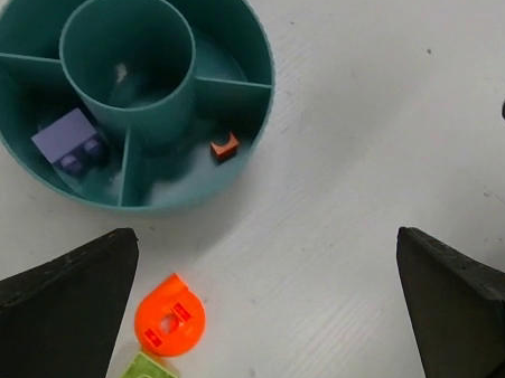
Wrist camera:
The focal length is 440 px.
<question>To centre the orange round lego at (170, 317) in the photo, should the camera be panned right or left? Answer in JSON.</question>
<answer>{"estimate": "left"}</answer>
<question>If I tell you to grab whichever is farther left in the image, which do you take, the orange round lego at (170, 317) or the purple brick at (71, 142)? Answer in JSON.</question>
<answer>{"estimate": "the purple brick"}</answer>
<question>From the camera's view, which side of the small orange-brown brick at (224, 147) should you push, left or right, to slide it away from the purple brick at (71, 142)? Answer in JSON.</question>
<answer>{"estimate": "left"}</answer>
